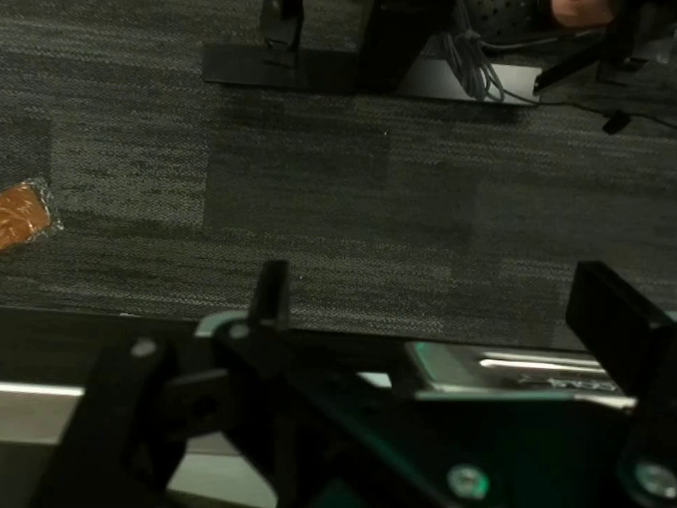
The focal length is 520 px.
1. How far off is the spot at <75, 24> from whoever took this picture (inches)?
About 47.5 inches
2. How far off is the spot at <491, 473> from whoever took this picture (inches)?
About 2.7 inches
3. How far off is the spot at <537, 466> from whoever took this picture (inches)?
About 3.1 inches
4. How far off is the spot at <339, 386> from whoever took this picture (inches)?
About 3.5 inches
